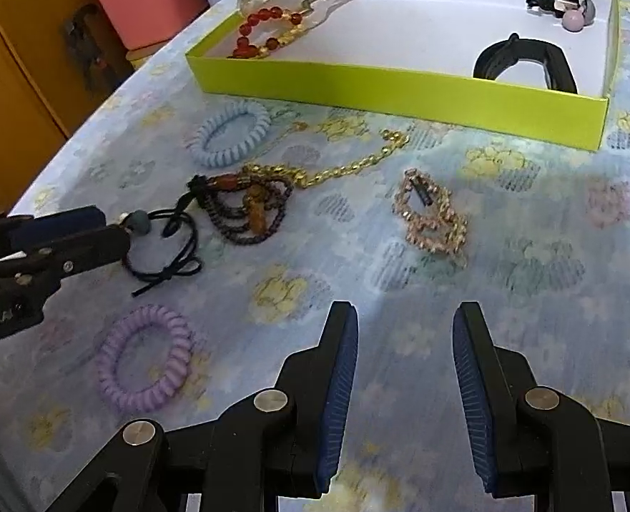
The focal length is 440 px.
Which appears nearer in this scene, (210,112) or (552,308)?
(552,308)

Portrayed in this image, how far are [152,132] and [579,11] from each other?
1.034ft

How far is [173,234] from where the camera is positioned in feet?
0.76

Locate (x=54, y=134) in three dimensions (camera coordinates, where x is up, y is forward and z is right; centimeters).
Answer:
(23.6, 80.7, -57.7)

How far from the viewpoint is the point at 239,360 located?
0.586 ft

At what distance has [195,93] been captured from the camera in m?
0.32

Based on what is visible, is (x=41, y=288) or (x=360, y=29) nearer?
(x=41, y=288)

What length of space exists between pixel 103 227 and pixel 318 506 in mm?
158

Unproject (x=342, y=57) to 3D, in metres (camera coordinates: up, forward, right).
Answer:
(0.136, 0.282, 0.015)

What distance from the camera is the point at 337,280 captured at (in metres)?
0.18

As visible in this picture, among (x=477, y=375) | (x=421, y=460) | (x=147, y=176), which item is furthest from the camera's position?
(x=147, y=176)

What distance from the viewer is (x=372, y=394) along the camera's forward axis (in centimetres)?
15.4

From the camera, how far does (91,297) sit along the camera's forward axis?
0.747 feet

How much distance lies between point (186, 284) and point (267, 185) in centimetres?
6.5

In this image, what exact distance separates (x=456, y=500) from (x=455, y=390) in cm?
4.0

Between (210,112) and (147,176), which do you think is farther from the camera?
(210,112)

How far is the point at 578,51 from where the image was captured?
21.9 centimetres

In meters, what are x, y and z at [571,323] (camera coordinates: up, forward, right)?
(-0.027, 0.141, 0.093)

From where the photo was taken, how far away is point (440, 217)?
0.608 ft

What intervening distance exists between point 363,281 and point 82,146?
11.40 inches

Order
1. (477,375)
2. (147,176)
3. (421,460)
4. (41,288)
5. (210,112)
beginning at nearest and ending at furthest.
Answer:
(477,375) → (421,460) → (41,288) → (147,176) → (210,112)

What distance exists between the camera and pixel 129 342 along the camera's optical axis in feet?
0.66

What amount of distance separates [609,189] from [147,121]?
0.32 meters
